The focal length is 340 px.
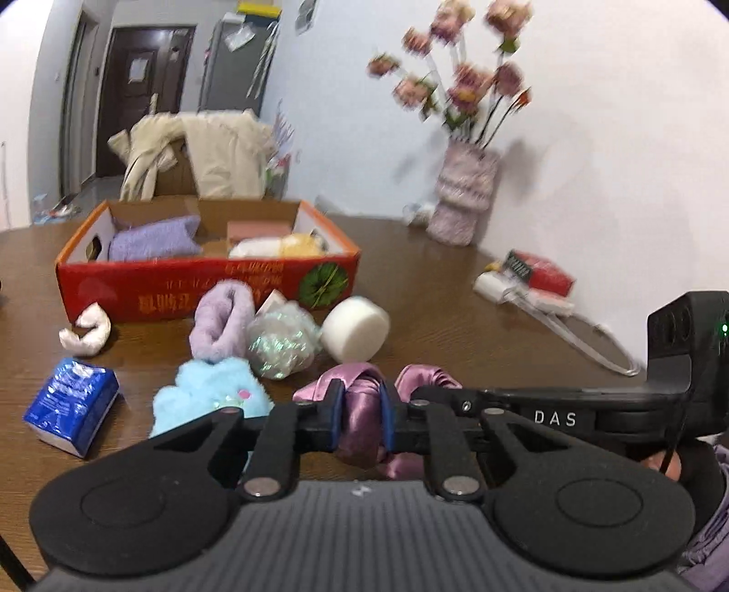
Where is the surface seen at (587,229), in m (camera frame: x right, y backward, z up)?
(0.435, -0.546, 0.144)

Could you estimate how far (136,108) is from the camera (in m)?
3.055

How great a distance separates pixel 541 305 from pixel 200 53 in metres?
4.653

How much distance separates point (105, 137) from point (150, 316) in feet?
15.154

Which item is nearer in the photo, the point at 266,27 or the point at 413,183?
the point at 413,183

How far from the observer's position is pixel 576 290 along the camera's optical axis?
584mm

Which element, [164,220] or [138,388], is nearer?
[138,388]

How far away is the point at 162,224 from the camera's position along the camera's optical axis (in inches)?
16.29

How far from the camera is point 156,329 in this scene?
0.291m

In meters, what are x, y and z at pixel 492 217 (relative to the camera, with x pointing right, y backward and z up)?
(0.306, -0.752, 0.206)

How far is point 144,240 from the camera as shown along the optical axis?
1.282 feet

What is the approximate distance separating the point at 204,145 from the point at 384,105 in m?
0.635

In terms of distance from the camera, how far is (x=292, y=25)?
1.847 m

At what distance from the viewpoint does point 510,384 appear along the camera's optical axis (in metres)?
0.341

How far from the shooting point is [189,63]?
304.7cm

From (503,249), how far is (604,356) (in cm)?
36.4

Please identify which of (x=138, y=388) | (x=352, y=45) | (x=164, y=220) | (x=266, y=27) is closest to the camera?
(x=138, y=388)

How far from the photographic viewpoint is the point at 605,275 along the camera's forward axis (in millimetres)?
525

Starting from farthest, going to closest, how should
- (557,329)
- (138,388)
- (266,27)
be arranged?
(266,27), (557,329), (138,388)

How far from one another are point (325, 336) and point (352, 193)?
111.1 cm

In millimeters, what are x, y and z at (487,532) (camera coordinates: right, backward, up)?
(21, -46, -39)

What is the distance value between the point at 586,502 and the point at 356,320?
0.814 ft

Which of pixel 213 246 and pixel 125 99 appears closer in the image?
pixel 213 246
